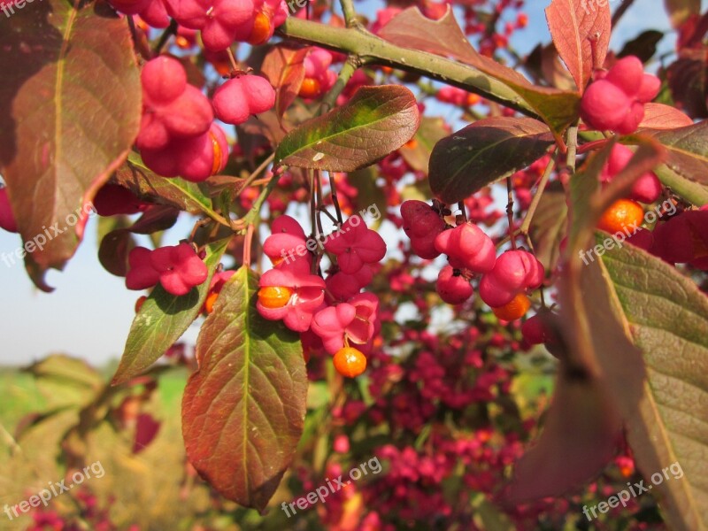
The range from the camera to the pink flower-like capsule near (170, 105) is 13.3 cm.
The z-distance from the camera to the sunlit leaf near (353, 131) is 16.2 cm.
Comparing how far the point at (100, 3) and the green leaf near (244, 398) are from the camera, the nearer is the point at (100, 3).
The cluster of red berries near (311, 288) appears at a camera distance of 16.9 cm.
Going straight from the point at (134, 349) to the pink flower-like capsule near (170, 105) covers 5.9 cm.
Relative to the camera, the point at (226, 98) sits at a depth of 15.9 cm.
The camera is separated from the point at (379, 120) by 16.0 cm.
